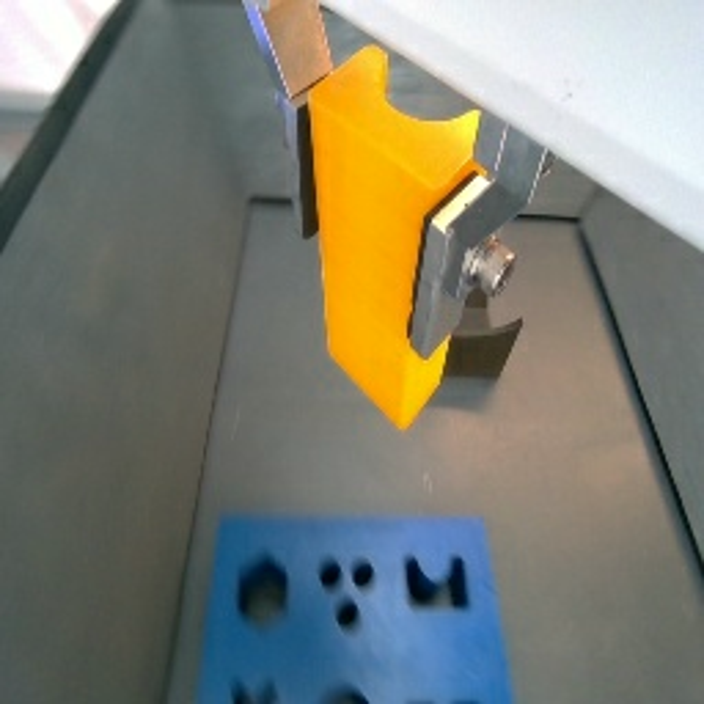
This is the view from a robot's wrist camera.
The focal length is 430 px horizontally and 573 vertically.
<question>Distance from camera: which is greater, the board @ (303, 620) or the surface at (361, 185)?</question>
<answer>I'd go with the board @ (303, 620).</answer>
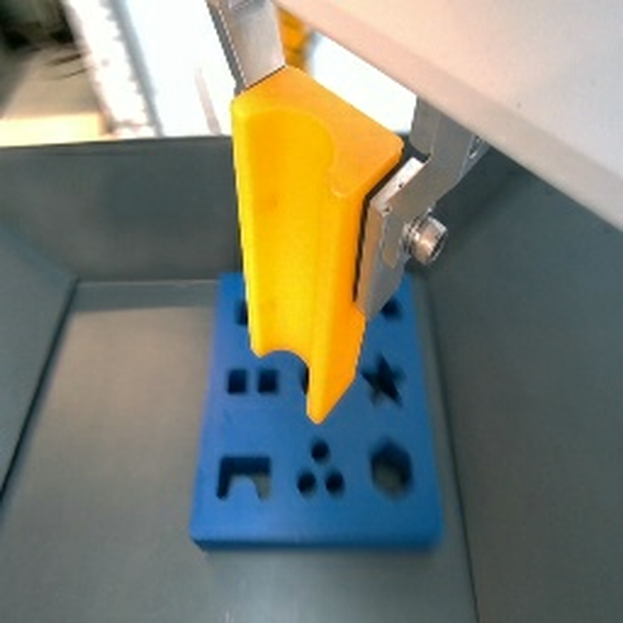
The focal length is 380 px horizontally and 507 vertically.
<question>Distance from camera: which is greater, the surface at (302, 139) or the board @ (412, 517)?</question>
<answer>I'd go with the board @ (412, 517).</answer>
